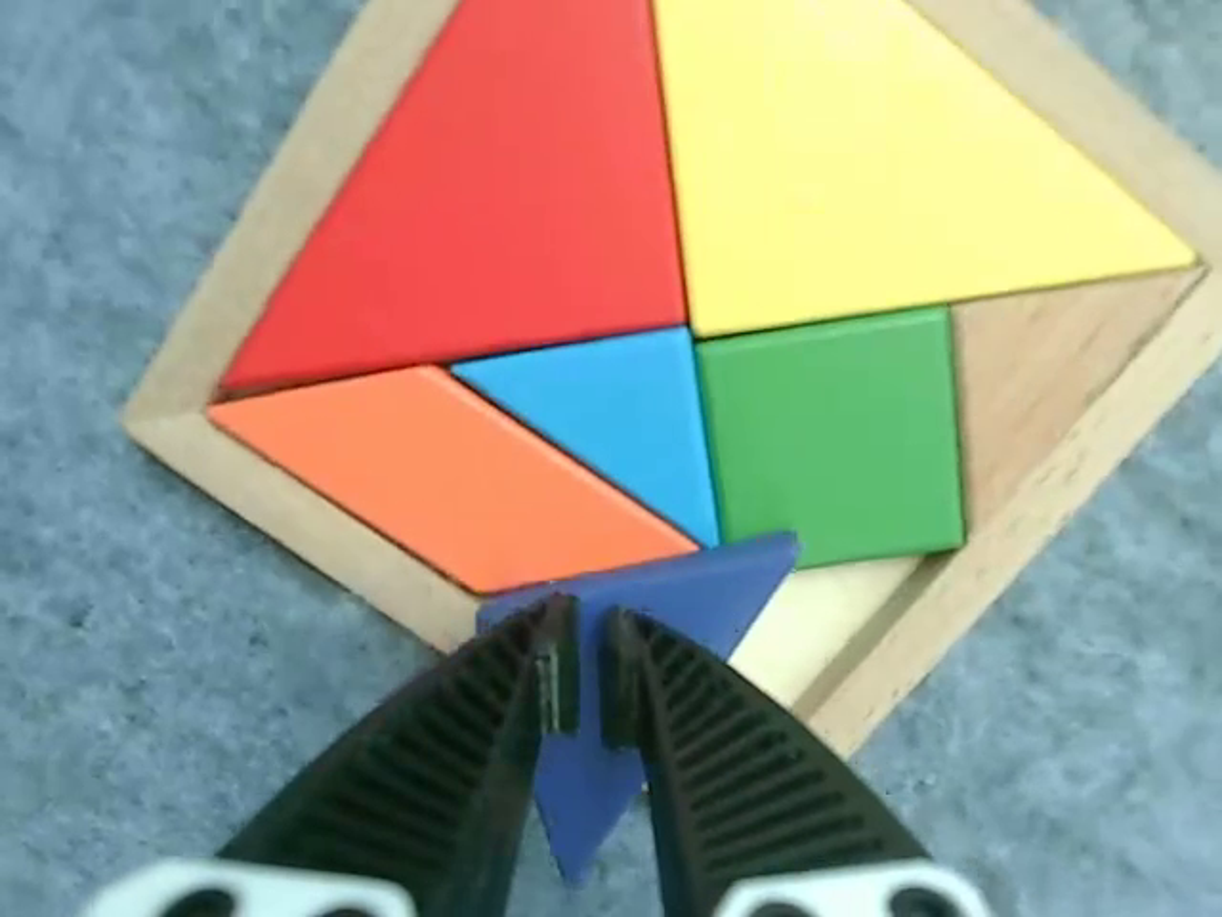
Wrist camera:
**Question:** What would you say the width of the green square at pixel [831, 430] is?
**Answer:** 3cm

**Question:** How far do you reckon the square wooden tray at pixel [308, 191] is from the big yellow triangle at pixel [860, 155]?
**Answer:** 7cm

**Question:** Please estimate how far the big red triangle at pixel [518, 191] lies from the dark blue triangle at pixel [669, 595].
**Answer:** 6cm

